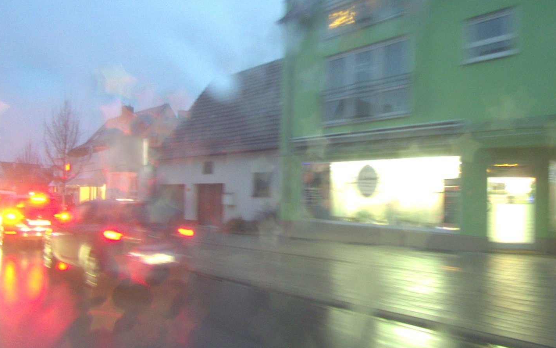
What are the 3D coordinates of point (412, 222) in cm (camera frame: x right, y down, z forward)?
(364, 128, 1031)

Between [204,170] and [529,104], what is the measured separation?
14.1m

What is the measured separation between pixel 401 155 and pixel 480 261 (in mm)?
3299

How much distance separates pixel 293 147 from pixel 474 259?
6762mm

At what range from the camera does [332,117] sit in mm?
12284

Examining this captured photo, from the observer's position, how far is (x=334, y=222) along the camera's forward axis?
12.0 m

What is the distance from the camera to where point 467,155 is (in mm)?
9193

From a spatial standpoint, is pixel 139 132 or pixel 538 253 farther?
pixel 139 132

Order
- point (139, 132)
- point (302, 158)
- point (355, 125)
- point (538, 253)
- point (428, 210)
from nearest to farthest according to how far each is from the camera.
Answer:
point (538, 253) < point (428, 210) < point (355, 125) < point (302, 158) < point (139, 132)

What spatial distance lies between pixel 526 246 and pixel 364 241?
4.04 metres

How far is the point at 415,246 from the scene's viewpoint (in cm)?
995

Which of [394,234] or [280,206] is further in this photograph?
[280,206]

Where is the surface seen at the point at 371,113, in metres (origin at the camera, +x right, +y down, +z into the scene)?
(2.67, -1.67, 11.09)

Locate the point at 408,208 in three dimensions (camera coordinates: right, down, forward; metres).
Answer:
(3.62, 0.92, 10.59)

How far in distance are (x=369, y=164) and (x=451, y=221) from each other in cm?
282

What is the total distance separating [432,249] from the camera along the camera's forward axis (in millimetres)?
9528

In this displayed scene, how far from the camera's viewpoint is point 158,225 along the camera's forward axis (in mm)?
6843

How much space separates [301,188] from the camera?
1306 centimetres

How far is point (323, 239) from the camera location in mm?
12137

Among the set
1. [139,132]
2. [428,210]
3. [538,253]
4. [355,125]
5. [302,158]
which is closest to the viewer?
[538,253]

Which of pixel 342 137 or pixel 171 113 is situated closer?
pixel 342 137

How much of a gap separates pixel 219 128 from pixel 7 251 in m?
10.8

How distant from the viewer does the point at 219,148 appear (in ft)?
58.8
